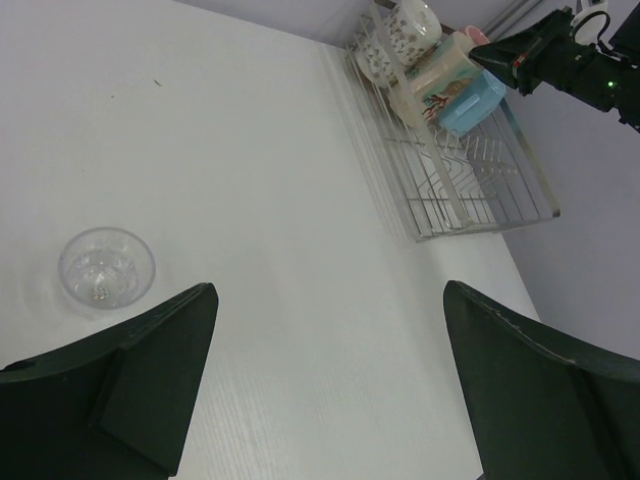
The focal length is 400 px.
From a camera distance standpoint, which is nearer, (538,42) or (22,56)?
(22,56)

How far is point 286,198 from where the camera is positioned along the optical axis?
50.1cm

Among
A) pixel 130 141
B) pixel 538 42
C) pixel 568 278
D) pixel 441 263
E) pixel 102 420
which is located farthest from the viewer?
pixel 568 278

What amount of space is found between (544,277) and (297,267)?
0.56 metres

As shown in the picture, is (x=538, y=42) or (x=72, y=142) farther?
(x=538, y=42)

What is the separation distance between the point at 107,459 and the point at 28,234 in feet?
1.06

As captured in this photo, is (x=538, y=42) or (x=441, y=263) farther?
(x=441, y=263)

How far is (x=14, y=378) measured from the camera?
2.43 inches

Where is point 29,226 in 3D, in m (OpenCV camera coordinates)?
(-0.243, -0.011, 0.333)

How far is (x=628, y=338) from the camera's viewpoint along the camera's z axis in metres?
0.67

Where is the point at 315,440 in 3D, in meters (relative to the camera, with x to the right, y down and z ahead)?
(-0.005, 0.202, 0.397)

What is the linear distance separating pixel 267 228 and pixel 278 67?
10.75 inches

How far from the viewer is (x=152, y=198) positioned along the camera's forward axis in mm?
403

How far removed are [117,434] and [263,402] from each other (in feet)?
1.06

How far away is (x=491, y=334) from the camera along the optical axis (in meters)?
0.10

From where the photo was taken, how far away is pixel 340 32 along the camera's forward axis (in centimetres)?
68.1

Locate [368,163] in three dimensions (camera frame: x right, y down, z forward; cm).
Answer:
(7.6, -11.9, 62.1)

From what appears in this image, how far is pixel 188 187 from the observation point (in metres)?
0.43

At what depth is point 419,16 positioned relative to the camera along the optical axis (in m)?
0.60

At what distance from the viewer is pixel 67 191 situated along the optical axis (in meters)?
0.36

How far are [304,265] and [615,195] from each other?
571 mm

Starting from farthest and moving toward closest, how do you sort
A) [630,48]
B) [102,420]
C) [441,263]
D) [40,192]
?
[441,263] > [630,48] > [40,192] > [102,420]

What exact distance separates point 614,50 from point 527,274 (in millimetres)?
444
